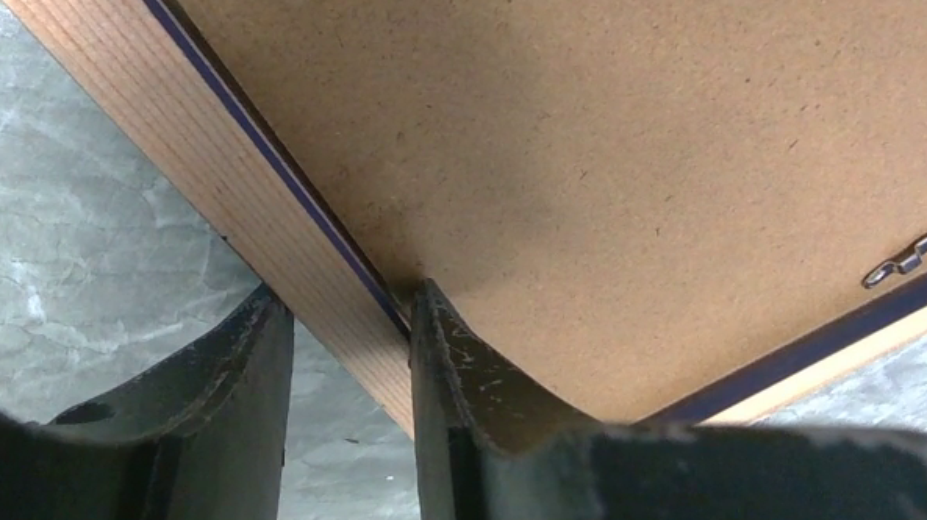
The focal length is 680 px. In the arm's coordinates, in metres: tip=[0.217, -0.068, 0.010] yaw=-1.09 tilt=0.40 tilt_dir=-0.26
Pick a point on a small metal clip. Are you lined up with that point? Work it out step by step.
Small metal clip: at (907, 261)
Where the gripper would land: (355, 289)
Offset right in the picture ≈ 0.162 m
Offset up in the picture ≈ -0.022 m, after correcting for the viewing angle (in raw pixels, the point is above the landing spot)
Picture right, in the arm's axes = (cos(yaw), sin(yaw)) = (cos(-1.09), sin(-1.09)) = (0.462, -0.887)
Picture up, in the arm's axes = (-sin(yaw), cos(yaw)) = (0.887, 0.462)
Move = offset right · picture right + offset up · picture up = 0.162 · (0.462, -0.887) + (-0.022) · (0.887, 0.462) = (0.055, -0.154) m
New position = tip + move = (0.217, -0.068) + (0.055, -0.154) = (0.272, -0.222) m
Distance to move = √(0.055² + (-0.154)²) = 0.164 m
Lined up (within 0.02 m)? 0.164 ≥ 0.02, so no
